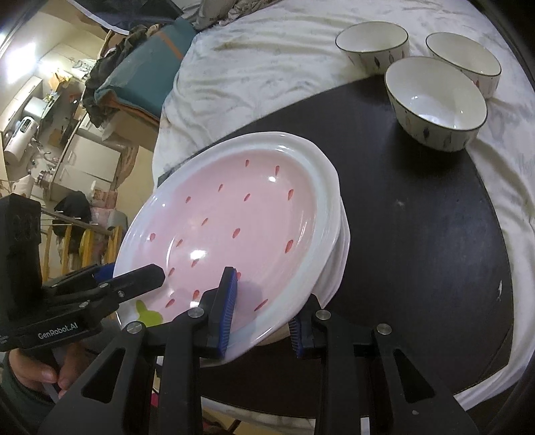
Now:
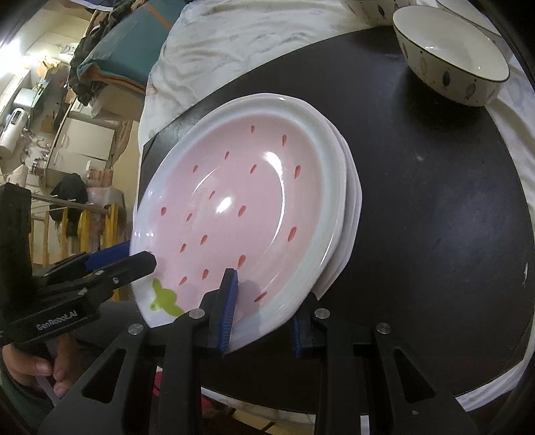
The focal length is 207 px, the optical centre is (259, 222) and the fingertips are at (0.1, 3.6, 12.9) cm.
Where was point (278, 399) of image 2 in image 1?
[281, 406]
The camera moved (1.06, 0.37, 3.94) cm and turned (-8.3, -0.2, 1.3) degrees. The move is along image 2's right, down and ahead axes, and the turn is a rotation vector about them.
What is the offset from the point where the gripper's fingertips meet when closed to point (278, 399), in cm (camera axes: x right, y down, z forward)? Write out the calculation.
Same point in image 1: (281, 406)
Lens distortion: too large to triangulate
Depth ≈ 14.2 cm
Right of the camera ≈ 1.8 cm
Down from the camera ≈ 16.8 cm
Offset = (right, down, depth) - fingertips = (1.8, 16.8, 14.2) - (0.1, 3.6, 12.9) = (1.7, 13.2, 1.3) cm
Between the fingers? no
